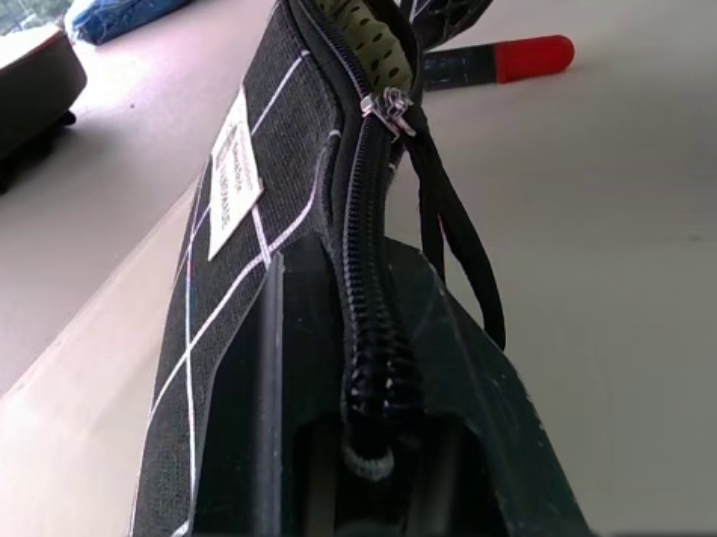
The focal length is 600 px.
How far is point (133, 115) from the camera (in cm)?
41.2
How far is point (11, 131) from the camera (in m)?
0.357
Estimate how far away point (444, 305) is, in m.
0.071
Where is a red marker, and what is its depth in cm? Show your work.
Pixel: (509, 61)
Edge pixels: (496, 44), (501, 81)
Span in pixels = √((501 − 496)² + (81 − 44)²) = 37 px
Physical span ≈ 1.7 cm
Depth = focal length × physical span / span in pixels = 600 × 1.7 / 37 = 27.6 cm
